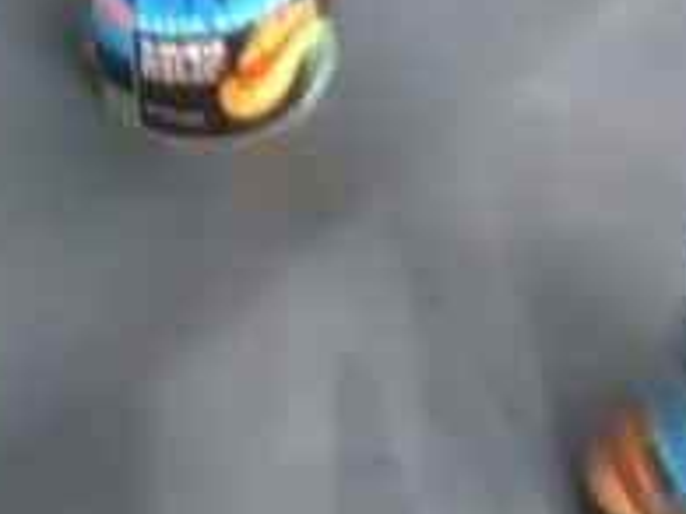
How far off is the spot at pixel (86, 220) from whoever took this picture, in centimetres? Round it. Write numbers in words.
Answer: Thirty centimetres.
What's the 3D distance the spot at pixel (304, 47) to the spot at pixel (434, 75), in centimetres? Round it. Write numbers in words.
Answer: Five centimetres.
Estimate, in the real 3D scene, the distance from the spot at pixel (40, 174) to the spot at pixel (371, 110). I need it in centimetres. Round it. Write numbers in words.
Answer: Nine centimetres.
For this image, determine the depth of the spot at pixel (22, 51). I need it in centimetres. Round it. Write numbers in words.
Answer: Thirty-two centimetres.
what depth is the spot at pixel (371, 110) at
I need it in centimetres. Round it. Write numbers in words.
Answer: Thirty-two centimetres.
